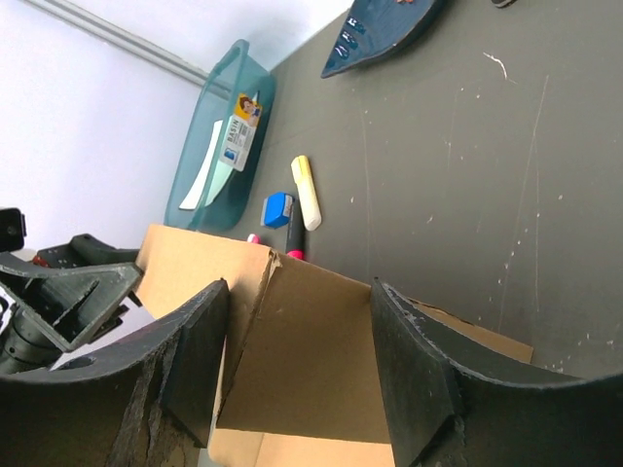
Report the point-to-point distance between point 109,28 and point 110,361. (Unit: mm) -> 898 millimetres.
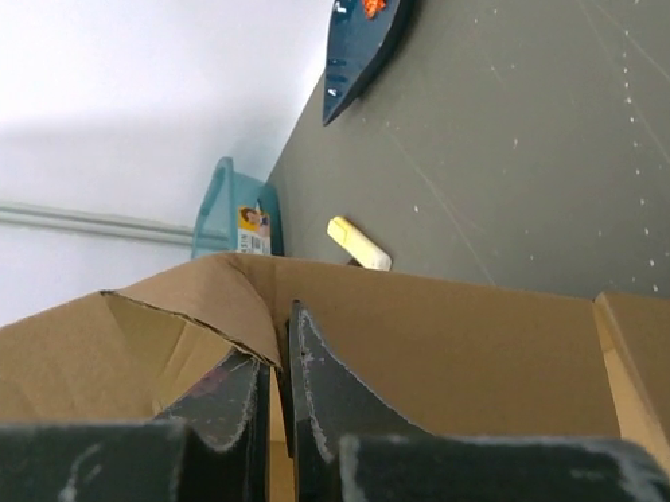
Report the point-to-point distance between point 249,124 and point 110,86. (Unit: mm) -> 197 millimetres.
